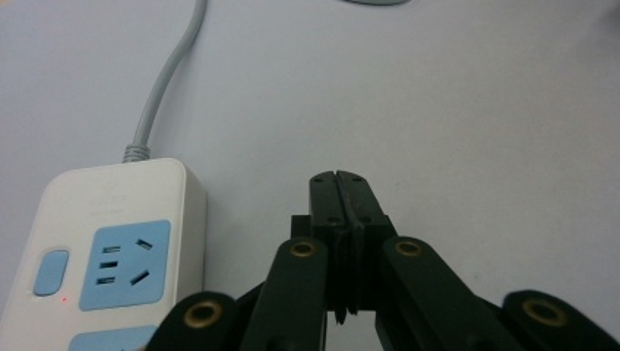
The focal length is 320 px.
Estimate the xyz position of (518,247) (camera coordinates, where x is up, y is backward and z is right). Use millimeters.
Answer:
(-35, -154, 102)

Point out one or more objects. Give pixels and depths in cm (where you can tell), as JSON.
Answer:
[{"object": "white power strip", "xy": [116, 220], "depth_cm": 14.2}, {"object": "small blue button", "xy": [50, 271], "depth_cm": 13.3}, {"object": "grey cable", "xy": [170, 69]}, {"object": "blue socket panel", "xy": [126, 265], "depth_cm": 13.2}]

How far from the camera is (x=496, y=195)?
167 millimetres

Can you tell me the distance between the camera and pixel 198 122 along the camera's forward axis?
20.3cm

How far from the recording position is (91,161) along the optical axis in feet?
0.638

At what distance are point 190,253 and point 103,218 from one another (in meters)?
0.043

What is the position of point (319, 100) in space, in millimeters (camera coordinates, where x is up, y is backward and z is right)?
(49, -204, 6)

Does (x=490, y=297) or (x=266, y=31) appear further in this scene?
(x=266, y=31)

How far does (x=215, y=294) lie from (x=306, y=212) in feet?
0.360

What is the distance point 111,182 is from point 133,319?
0.218ft

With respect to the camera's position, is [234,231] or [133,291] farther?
[234,231]

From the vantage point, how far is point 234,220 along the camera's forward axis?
0.559 feet

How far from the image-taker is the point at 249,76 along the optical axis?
0.716ft

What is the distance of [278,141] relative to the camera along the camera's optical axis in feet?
0.630

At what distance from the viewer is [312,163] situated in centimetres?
18.3

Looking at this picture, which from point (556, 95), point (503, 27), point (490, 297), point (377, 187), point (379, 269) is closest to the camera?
point (379, 269)

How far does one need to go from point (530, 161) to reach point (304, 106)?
13.4cm

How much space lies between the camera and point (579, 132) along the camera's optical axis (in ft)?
0.595
